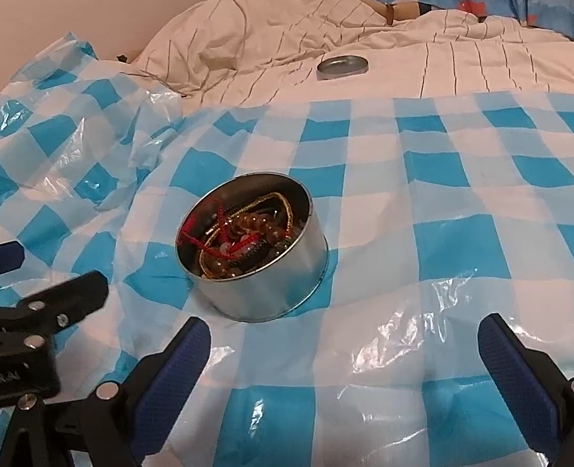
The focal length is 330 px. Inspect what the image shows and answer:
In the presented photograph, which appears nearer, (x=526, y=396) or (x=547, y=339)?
(x=526, y=396)

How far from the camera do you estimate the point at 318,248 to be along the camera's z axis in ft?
0.70

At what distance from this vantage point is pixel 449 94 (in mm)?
431

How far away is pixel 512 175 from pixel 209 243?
0.873 feet

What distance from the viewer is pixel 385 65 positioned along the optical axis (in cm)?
56.8

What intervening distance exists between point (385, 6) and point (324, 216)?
84.0 cm

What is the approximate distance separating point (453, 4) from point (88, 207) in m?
1.01

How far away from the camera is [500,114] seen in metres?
0.33

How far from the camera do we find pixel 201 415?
17.0 centimetres

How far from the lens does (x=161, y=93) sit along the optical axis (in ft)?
1.38

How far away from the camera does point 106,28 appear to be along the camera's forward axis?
0.68 meters

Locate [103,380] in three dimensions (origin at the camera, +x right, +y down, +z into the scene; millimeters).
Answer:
(-139, 104, 198)

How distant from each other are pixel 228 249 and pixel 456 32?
2.473 feet

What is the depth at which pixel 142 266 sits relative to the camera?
26.2 centimetres

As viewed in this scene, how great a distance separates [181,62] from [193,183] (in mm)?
486

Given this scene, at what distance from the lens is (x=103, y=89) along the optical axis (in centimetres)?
41.4

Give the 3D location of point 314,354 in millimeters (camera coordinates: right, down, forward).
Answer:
(13, 65, 170)

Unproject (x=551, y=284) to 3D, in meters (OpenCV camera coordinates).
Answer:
(0.153, 0.032, 0.147)

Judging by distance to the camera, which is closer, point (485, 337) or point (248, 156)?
point (485, 337)

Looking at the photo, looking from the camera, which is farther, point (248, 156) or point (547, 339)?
point (248, 156)

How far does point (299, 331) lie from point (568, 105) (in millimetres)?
458

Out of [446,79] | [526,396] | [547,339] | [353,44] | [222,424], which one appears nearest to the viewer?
[526,396]

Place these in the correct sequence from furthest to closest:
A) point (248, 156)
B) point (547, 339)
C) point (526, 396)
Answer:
1. point (248, 156)
2. point (547, 339)
3. point (526, 396)
